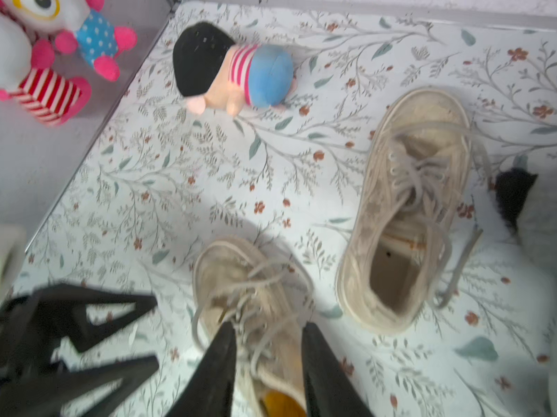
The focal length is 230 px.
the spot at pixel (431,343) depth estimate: 238 millimeters
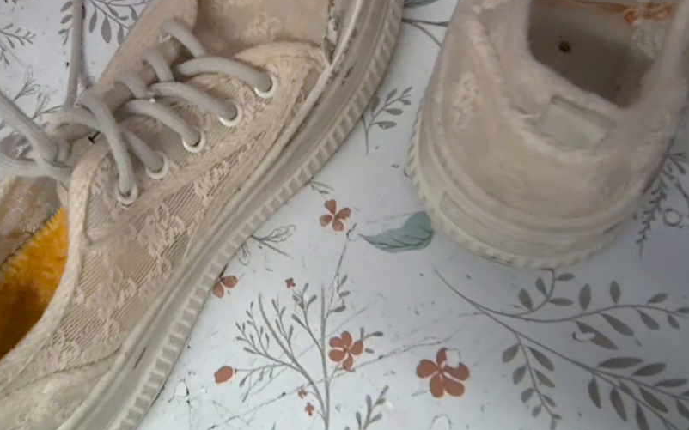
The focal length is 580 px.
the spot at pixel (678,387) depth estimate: 223 millimeters
